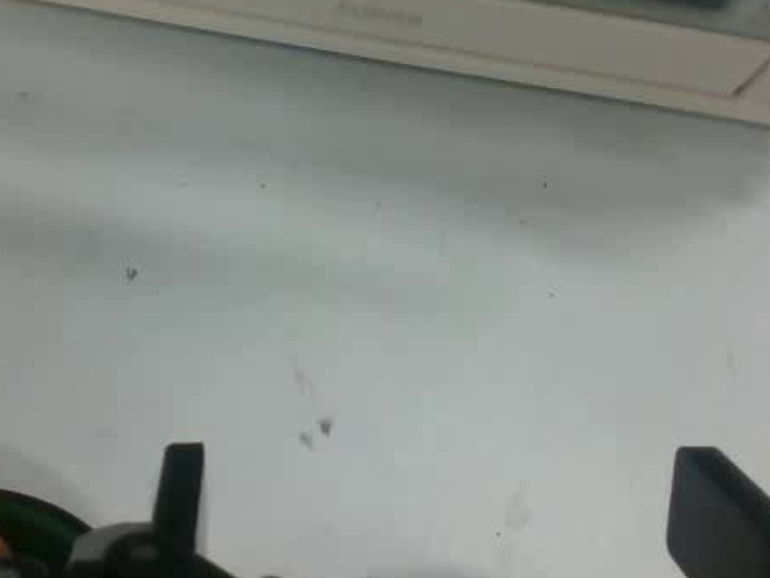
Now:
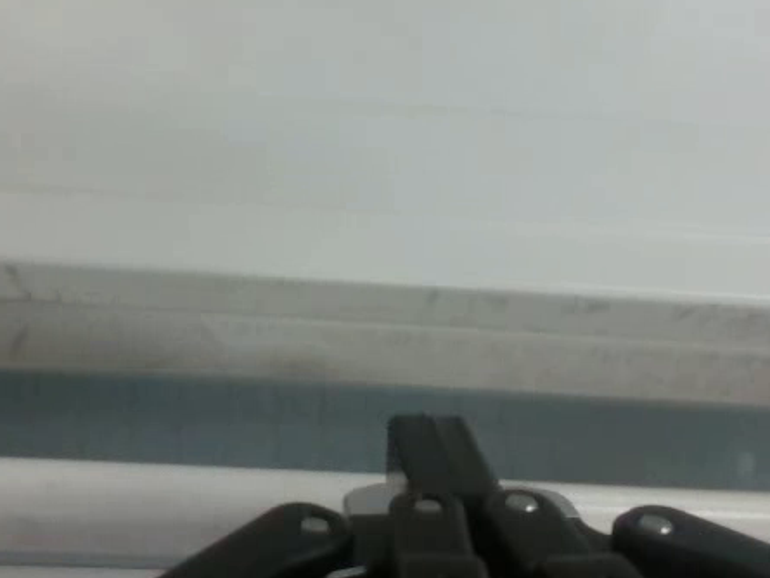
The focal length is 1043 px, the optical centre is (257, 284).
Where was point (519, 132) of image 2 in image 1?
out of view
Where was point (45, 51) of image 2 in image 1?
out of view
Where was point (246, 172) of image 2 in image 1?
out of view
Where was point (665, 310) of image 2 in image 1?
out of view
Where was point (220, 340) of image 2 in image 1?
out of view
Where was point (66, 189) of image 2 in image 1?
out of view
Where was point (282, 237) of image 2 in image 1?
out of view
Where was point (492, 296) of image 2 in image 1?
out of view
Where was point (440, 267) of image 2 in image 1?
out of view
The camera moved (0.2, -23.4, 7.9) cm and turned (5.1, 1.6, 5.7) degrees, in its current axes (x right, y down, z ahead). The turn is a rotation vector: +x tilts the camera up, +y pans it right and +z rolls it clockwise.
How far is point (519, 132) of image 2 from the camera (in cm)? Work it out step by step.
Match in image 1: out of view, so can't triangulate
Estimated depth ≈ 26.7 cm
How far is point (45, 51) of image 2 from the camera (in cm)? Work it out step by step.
Match in image 1: out of view, so can't triangulate
Estimated depth ≈ 26.4 cm
